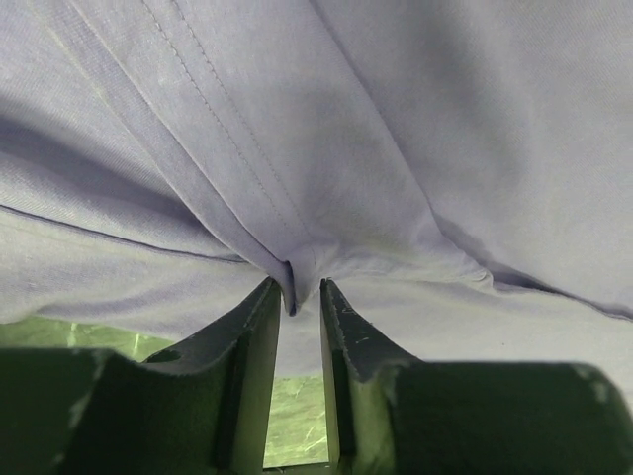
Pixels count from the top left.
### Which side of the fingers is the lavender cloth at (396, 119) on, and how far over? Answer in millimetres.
Estimate: 33 mm right.

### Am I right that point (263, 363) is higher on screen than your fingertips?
No.

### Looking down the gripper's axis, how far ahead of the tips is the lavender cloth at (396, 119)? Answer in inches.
Something like 1.4 in.

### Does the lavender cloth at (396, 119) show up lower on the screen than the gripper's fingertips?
No.

